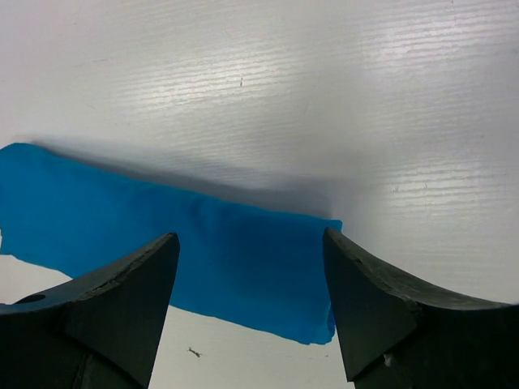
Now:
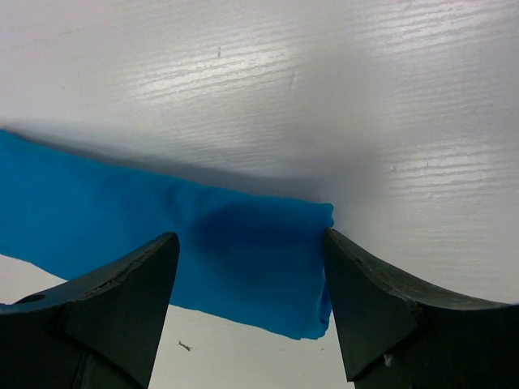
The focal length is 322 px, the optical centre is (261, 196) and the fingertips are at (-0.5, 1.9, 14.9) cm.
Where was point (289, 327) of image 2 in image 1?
[298, 332]
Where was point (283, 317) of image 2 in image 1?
[295, 323]
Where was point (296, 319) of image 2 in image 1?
[305, 325]
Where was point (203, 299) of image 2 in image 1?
[217, 306]
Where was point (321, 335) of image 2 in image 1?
[328, 340]
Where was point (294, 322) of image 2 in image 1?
[304, 328]
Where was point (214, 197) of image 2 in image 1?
[234, 212]
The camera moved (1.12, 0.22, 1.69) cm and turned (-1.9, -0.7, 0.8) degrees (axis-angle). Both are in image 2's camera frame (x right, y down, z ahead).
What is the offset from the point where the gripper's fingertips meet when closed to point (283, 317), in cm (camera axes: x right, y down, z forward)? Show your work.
In image 1: (295, 323)
Lens distortion: small
Without the rotation = (295, 323) rotated by (1.9, 0.7, -0.8) degrees = (300, 310)
Shift in x = 300 - 283 = 17 px
Pixels from centre = 300 - 261 = 39 px
Depth = (focal length * move right - pixels from centre * move ahead) / shift = (322 * 1.12 - 39 * 1.69) / 17 = (360.64 - 65.91) / 17 = 294.73 / 17 = 17.3 cm
Right of the camera = (x - centre x) * depth / focal length = (283 - 261) * 17.3 / 322 = 1.2 cm
Down from the camera = (y - centre y) * depth / focal length = (317 - 196) * 17.3 / 322 = 6.5 cm
Offset = (right, down, depth) - fingertips = (1.2, 6.5, 17.3) - (-0.5, 1.9, 14.9) = (1.7, 4.6, 2.4) cm
Between the fingers? no
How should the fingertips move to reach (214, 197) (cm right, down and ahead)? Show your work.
In image 1: (234, 212)
Lens distortion: small
Without the rotation = (234, 212) rotated by (1.9, 0.7, -0.8) degrees = (238, 202)
Shift in x = 238 - 214 = 24 px
Pixels from centre = 238 - 261 = -23 px
Depth = (focal length * move right - pixels from centre * move ahead) / shift = (322 * 1.12 - (-23) * 1.69) / 24 = (360.64 - (-38.87)) / 24 = 399.51 / 24 = 16.6 cm
Right of the camera = (x - centre x) * depth / focal length = (214 - 261) * 16.6 / 322 = -2.4 cm
Down from the camera = (y - centre y) * depth / focal length = (197 - 196) * 16.6 / 322 = 0.1 cm
Offset = (right, down, depth) - fingertips = (-2.4, 0.1, 16.6) - (-0.5, 1.9, 14.9) = (-1.9, -1.8, 1.7) cm
Between the fingers? no
